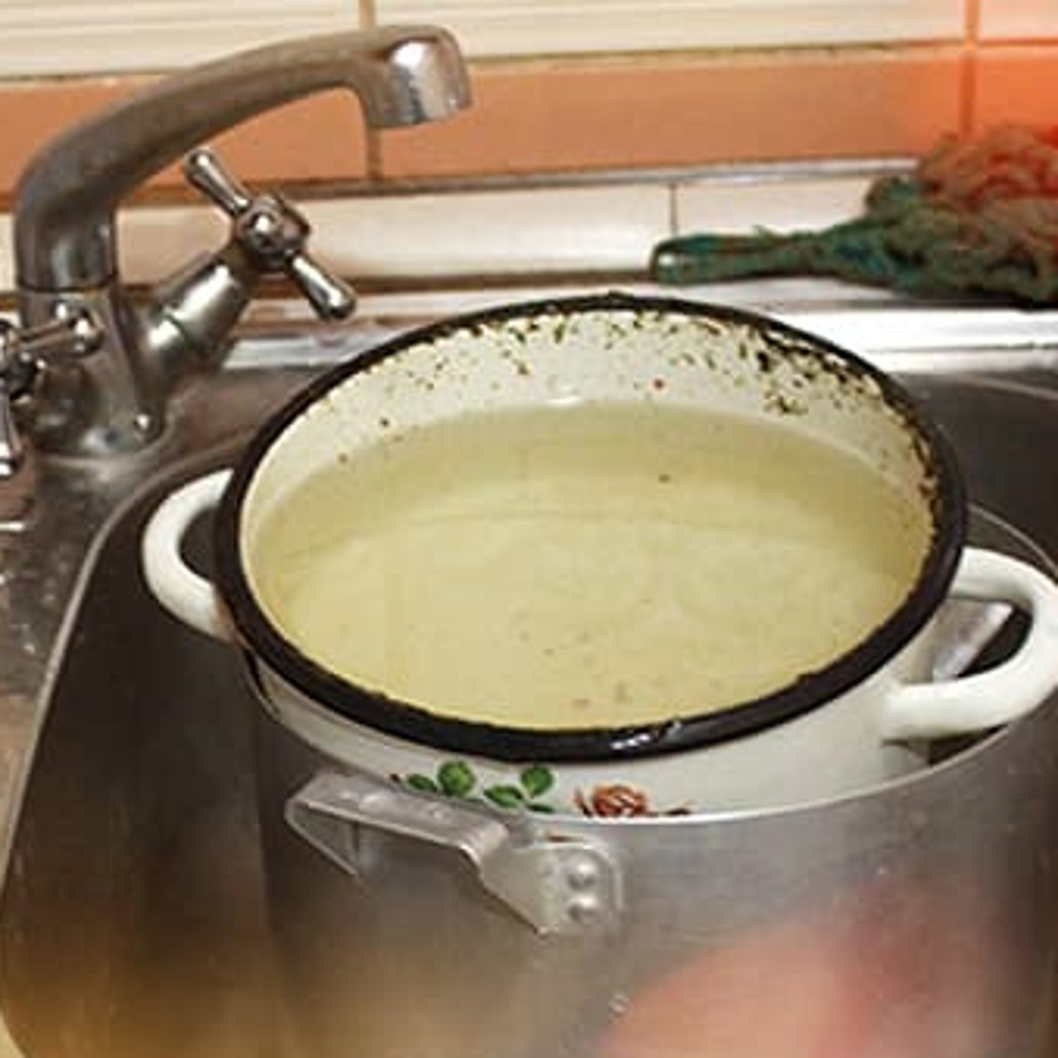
the dark rim of enamel pot at (x=597, y=738) actual length: 0.2 m.
depth of the dark rim of enamel pot at (x=597, y=738): 1.3 m.
camera-to-white enamel pot at (x=697, y=744) distance: 1.3 m.
